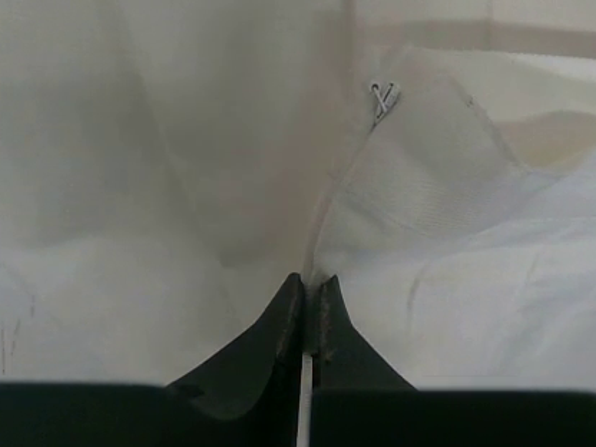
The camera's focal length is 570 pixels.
Locate the clothing and estimate the distance from the camera (cm). Don't guess: give "n/a" if it isn't shown.
column 164, row 129, 15 centimetres
Looking at this photo, what's the depth of the spot at column 325, row 341? No need to be exact.
10 centimetres
